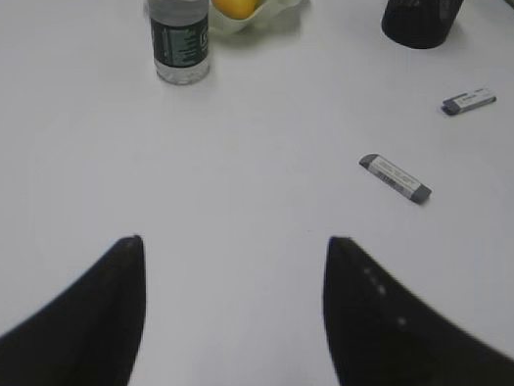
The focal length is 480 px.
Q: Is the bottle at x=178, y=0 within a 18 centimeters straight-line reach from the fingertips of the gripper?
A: no
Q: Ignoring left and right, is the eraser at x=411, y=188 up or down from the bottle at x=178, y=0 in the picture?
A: down
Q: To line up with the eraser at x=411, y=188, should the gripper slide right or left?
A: right
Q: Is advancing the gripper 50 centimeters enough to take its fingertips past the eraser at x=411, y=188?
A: yes
